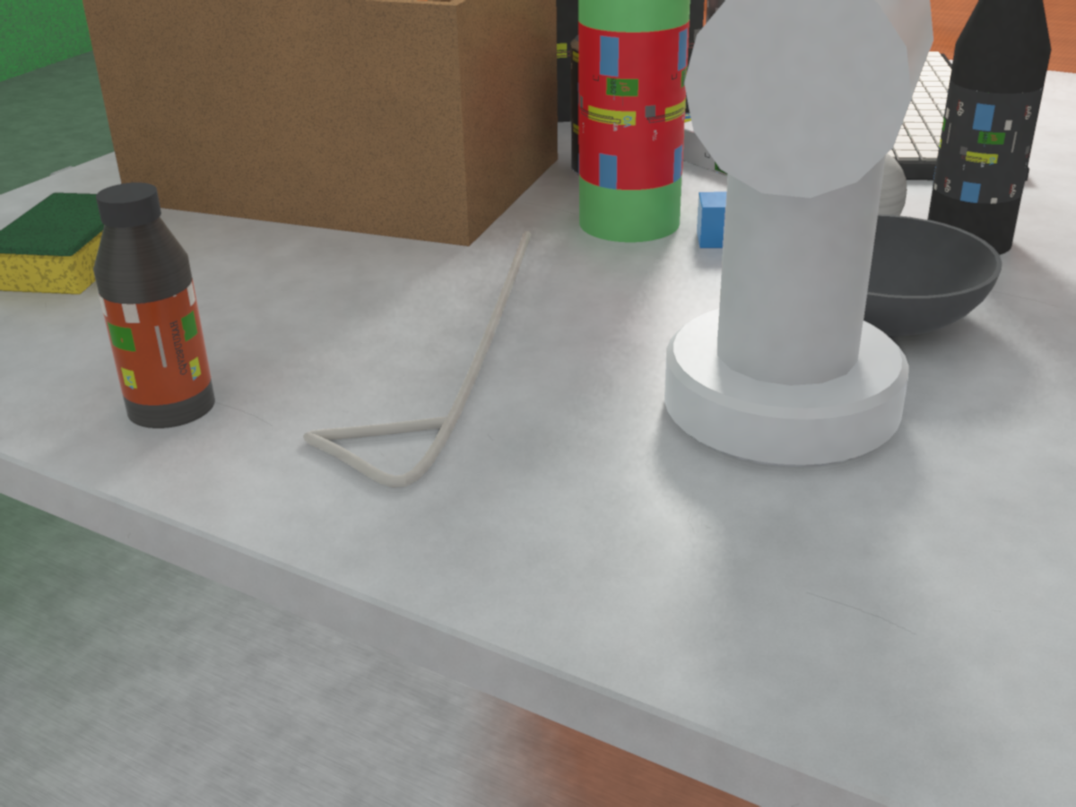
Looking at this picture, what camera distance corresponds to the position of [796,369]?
0.59 meters

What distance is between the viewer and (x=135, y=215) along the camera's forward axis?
0.59m

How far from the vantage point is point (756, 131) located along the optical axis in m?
0.52

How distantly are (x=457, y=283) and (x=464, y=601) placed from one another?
331mm

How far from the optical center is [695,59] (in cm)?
51.6

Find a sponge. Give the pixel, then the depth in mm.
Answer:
[52, 246], 777 mm

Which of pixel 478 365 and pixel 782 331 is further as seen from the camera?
pixel 478 365

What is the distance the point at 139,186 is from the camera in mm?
604

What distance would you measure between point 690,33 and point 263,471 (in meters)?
0.67

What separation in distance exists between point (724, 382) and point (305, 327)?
28.5 centimetres

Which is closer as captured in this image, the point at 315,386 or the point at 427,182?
the point at 315,386

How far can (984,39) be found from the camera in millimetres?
749

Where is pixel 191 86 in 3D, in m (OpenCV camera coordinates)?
(-0.257, -0.235, 0.863)

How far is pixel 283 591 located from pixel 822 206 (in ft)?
1.02

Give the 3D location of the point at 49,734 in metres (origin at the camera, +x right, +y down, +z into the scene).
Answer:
(-0.662, 0.449, 1.580)

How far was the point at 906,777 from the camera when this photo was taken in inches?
16.60

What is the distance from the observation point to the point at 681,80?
808 mm

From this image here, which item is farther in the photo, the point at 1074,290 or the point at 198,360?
the point at 1074,290
